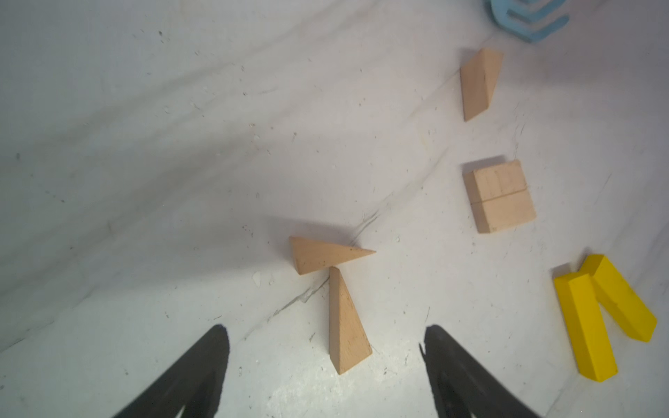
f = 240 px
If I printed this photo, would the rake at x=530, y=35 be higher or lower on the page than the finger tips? In the photo, the rake at x=530, y=35 appears higher than the finger tips.
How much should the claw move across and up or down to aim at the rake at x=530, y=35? Slide 24.2 cm to the right and 13.2 cm up.
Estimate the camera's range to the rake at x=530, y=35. Looks like 28.2 cm.
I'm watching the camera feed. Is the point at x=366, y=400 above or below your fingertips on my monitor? The point at x=366, y=400 appears below the fingertips in the shot.
